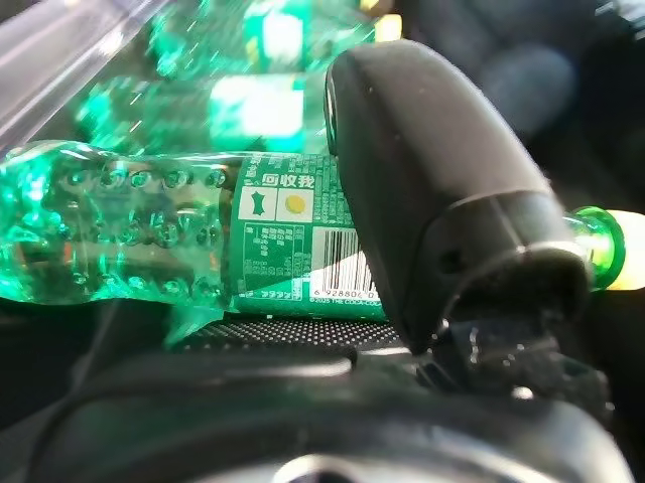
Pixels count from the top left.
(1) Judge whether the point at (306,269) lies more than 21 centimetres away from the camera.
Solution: No
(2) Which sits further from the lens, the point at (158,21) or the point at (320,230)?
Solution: The point at (158,21)
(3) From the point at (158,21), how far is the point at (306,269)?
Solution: 31.4 centimetres
